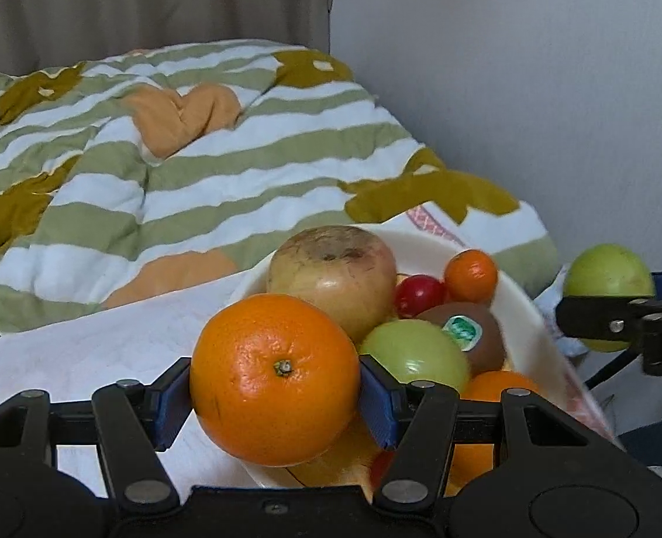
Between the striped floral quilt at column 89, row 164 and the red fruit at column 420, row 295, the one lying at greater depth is the striped floral quilt.
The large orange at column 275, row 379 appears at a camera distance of 120 mm.
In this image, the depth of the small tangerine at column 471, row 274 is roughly 257 mm.
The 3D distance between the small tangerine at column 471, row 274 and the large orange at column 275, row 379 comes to 172 mm.
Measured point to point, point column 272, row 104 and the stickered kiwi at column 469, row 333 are 701 mm apart.
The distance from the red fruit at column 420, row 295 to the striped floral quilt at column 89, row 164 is 542 mm.
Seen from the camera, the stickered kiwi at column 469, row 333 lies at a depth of 225 mm.
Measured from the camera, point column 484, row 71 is 761 mm away.
